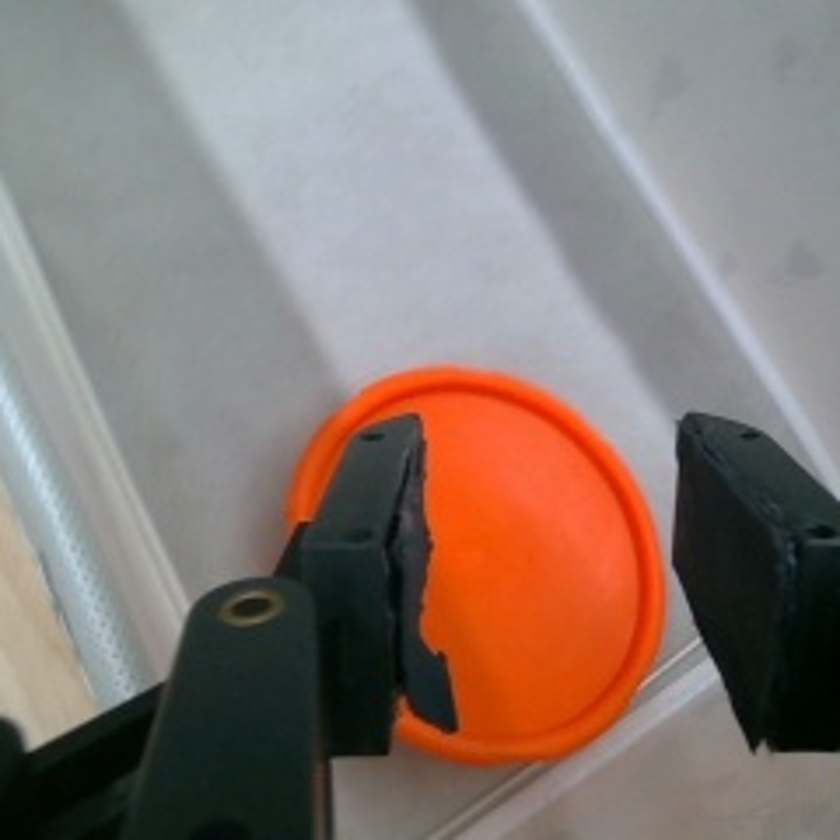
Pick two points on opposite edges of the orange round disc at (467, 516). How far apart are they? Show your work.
Real size ≈ 14.8 cm
Edge pixels: (394, 377), (586, 742)
Apparent size = √((586 - 394)² + (742 - 377)²) = 412 px
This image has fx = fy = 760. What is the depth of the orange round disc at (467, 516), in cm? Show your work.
Distance from the camera = focal length × real size / apparent size = 760 × 14.8 / 412 = 27.3 cm
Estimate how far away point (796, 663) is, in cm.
7.4
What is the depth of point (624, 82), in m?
0.356
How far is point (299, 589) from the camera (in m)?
0.070
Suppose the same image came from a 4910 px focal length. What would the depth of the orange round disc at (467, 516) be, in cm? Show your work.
Distance from the camera = focal length × real size / apparent size = 4910 × 14.8 / 412 = 176.4 cm
